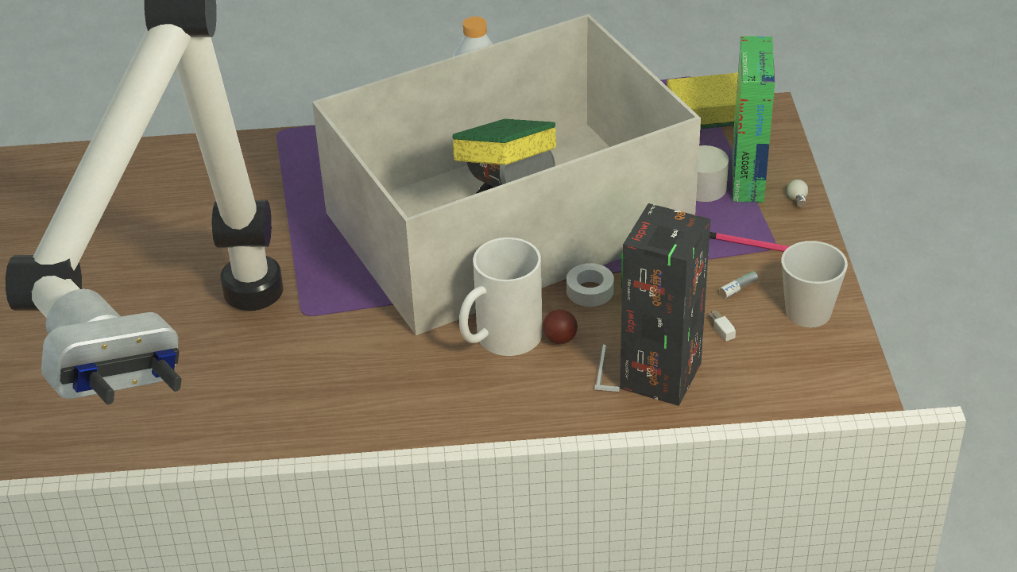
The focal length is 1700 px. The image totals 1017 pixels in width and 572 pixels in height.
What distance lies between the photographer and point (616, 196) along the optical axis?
1.981 meters

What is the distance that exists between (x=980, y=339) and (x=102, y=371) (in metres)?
1.749

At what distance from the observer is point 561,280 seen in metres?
2.020

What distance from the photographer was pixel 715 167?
210.4 cm

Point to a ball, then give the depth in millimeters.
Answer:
[559,326], 1914 millimeters

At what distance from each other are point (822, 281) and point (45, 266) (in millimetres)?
838

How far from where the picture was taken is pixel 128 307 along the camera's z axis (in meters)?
2.010

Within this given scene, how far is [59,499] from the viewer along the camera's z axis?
1635mm

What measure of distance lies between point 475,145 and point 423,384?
0.909ft

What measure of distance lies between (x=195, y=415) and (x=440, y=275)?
12.37 inches

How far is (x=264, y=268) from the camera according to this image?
6.517 feet

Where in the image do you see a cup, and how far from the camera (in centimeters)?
[812,281], 189.4 centimeters

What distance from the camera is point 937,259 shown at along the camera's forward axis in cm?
299.8

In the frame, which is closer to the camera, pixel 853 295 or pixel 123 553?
pixel 123 553

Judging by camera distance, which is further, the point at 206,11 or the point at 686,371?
the point at 686,371

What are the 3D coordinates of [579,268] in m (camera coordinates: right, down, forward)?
(0.084, -0.020, 2.007)

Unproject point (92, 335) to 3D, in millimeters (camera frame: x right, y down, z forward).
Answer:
(-374, 45, 1524)

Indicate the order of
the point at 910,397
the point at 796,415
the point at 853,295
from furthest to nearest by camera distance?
the point at 910,397 → the point at 853,295 → the point at 796,415

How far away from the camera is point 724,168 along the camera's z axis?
2.104m
